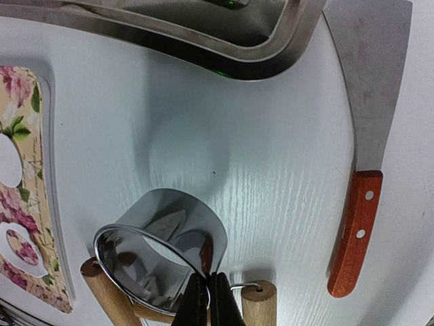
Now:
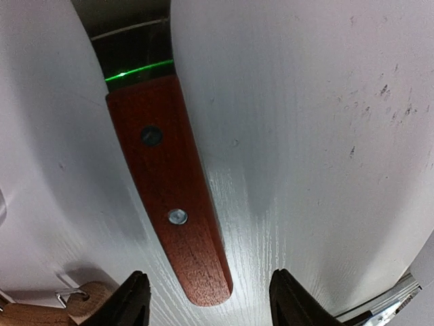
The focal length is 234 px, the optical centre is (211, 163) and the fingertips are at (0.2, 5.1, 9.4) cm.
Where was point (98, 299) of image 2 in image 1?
[268, 293]
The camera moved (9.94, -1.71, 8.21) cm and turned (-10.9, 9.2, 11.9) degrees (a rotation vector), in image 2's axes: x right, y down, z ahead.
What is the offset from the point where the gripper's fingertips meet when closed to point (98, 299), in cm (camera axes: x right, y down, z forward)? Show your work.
Same point in image 1: (268, 293)
Lens distortion: too large to triangulate
Depth ≈ 10.7 cm
Right of the camera ≈ -6.4 cm
Down from the camera ≈ 7.8 cm
Offset = (right, down, depth) − fingertips = (-6.4, 7.8, 10.7) − (0.2, 5.1, 9.4) = (-6.6, 2.7, 1.3) cm
Is that point where the fingertips would close? no
